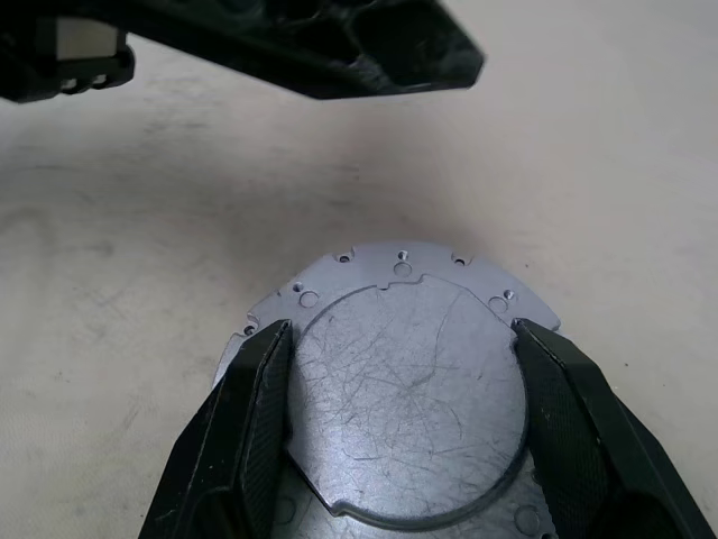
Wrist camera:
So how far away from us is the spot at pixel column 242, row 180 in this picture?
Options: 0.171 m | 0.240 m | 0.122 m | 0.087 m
0.171 m
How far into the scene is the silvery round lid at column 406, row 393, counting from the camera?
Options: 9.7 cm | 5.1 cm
9.7 cm
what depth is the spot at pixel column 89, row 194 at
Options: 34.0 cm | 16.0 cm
16.0 cm
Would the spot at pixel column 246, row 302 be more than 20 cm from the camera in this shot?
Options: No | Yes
No
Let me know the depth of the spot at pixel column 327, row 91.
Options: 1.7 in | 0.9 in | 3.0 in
3.0 in
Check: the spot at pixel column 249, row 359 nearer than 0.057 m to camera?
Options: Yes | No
No
